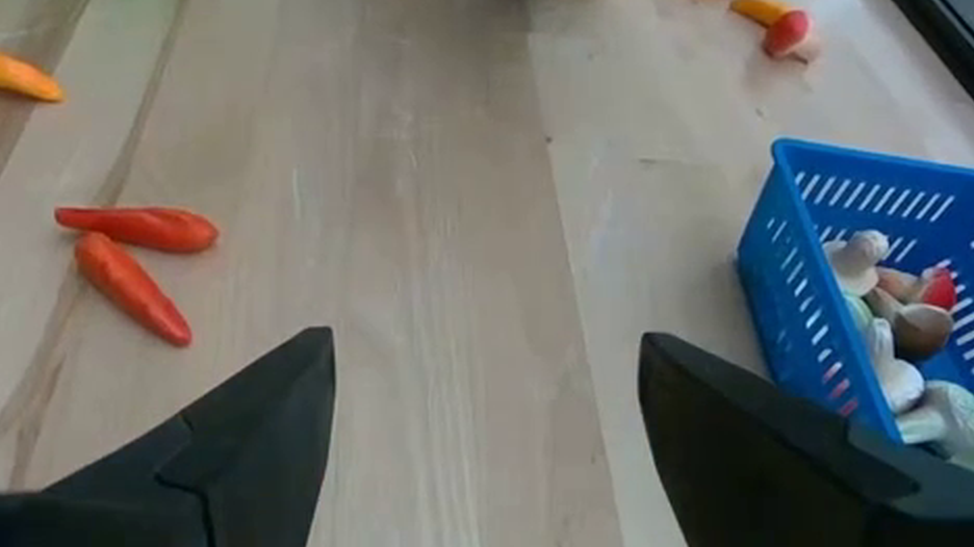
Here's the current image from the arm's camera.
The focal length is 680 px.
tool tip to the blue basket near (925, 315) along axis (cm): 15
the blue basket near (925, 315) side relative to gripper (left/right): right
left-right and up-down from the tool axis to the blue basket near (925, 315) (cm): right by 19, down by 7
